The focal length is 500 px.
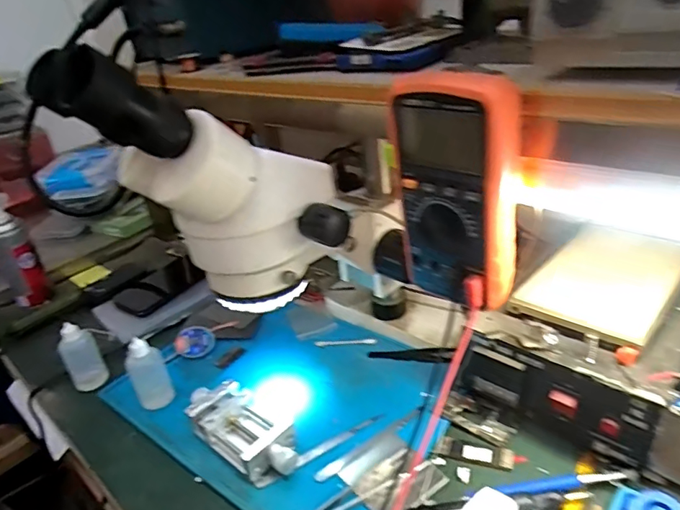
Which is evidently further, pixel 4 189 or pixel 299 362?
pixel 4 189

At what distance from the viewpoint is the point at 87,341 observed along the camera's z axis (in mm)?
578

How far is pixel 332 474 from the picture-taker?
440 mm

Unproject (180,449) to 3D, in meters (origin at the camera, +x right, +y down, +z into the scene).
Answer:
(-0.155, 0.189, 0.484)

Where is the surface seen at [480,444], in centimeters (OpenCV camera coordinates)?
(12.6, 17.0, 45.2)

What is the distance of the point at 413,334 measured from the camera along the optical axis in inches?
22.70

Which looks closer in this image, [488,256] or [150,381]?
[488,256]

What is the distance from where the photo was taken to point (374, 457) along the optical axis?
45.8cm

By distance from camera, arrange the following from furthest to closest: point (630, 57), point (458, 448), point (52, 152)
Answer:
point (52, 152), point (458, 448), point (630, 57)

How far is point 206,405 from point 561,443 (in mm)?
331

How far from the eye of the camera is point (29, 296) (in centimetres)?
75.3

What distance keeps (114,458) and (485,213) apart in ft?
1.379

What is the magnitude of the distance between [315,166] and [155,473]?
319 mm

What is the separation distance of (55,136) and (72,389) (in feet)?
2.234

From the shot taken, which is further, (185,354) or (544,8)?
(185,354)

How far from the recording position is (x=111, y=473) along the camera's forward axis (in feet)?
1.568

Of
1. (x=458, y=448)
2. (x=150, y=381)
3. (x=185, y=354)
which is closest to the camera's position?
(x=458, y=448)

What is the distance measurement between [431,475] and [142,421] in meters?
0.303

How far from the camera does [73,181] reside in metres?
0.856

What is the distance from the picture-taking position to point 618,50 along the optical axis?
12.47 inches

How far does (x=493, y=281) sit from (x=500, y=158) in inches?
3.88

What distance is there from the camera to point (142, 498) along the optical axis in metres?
0.438

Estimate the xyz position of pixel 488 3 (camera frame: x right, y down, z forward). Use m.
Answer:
(0.128, -0.216, 0.432)
